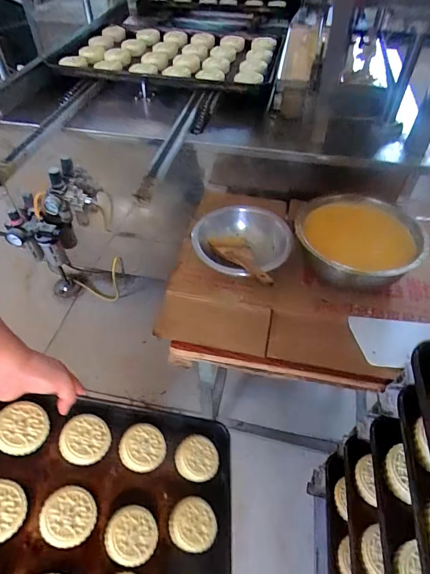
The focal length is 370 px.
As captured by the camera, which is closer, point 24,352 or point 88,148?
point 24,352

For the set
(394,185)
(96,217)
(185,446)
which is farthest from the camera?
(96,217)

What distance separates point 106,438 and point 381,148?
0.79 m

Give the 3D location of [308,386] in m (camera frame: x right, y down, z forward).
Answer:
(0.285, 0.303, 1.120)

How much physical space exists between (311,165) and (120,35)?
0.75 metres

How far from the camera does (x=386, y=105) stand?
2.714ft

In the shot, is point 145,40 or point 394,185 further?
point 145,40

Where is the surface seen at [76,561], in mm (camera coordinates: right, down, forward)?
(-187, 369, 490)

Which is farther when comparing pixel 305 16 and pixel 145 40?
pixel 305 16

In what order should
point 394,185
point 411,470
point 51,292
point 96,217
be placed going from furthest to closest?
point 51,292, point 96,217, point 394,185, point 411,470

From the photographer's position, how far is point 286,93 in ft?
2.88

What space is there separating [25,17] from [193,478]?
72.15 inches

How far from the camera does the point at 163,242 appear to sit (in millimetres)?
1414

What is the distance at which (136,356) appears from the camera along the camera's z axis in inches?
47.82

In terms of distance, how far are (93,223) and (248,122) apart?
51.1 cm

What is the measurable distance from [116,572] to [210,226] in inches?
23.53

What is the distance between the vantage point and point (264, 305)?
2.200 feet

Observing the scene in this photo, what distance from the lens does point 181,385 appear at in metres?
1.14

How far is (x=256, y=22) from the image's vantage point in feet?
4.89

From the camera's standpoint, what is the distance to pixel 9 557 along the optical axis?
462 mm

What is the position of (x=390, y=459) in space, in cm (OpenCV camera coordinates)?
(22.6, 22.1, 47.3)

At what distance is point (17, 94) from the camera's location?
88.2 centimetres

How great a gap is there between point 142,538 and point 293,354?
1.146 feet
